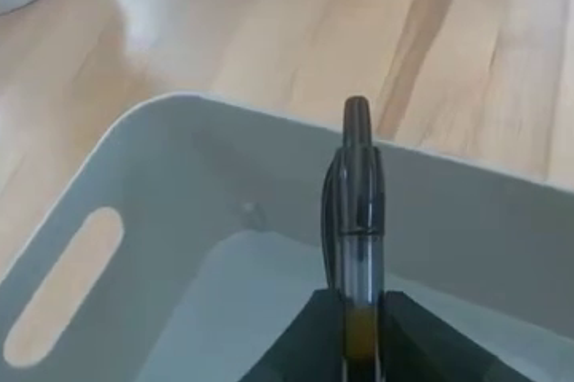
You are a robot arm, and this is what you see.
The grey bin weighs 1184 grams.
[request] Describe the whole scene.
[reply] A gripper with dark fingers holds a black and clear pen upright in the view. Behind it is a grey bin with rounded corners and an oval handle hole, resting on a light wooden surface.
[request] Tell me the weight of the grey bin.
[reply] The grey bin weighs 1184 grams.
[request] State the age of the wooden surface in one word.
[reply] Unknown
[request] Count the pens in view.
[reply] There is one pen in view.
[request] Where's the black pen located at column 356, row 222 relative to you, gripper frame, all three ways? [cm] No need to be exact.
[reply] right: 0 cm, up: 2 cm, forward: 0 cm
